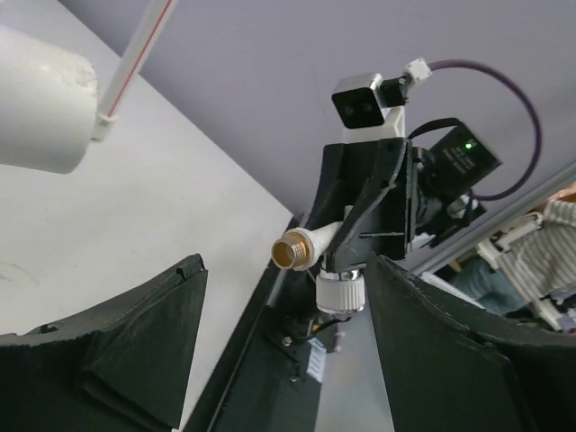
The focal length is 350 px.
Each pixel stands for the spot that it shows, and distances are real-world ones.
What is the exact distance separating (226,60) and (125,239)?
448 mm

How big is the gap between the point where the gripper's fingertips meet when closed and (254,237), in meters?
0.508

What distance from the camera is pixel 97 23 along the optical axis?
0.741m

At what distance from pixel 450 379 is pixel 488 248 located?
235.4 cm

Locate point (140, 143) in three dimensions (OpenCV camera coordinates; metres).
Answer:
(-0.254, -0.133, 0.600)

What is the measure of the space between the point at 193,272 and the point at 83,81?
70 mm

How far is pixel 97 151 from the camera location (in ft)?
1.707

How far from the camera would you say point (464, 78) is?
641mm

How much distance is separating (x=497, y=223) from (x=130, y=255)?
69.4 cm

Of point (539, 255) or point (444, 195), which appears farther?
point (539, 255)

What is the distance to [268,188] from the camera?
2.768 ft

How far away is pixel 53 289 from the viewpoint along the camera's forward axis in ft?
1.176

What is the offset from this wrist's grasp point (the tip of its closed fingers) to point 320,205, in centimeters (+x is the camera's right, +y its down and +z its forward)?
(2.7, -3.0, 13.5)

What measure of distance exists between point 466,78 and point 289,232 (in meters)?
0.590

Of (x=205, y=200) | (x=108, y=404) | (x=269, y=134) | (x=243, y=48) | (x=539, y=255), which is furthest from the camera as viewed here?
(x=539, y=255)

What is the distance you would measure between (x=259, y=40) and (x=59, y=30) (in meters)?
0.367

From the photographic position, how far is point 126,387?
0.078m

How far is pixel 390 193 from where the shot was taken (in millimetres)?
282

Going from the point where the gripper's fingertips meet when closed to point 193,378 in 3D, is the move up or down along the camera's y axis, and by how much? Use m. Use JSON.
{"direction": "down", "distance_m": 0.161}

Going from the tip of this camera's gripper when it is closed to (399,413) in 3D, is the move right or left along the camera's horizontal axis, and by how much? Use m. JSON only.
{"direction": "right", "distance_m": 0.035}

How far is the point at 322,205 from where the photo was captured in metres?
0.284

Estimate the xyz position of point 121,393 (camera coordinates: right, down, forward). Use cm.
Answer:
(-3.6, 3.7, 7.5)

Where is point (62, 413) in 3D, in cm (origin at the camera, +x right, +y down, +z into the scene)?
(-4.0, 3.3, 6.1)

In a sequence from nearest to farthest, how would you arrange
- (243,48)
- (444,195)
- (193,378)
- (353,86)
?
(353,86) → (444,195) → (193,378) → (243,48)

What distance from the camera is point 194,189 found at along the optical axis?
621mm

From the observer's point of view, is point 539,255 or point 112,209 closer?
point 112,209
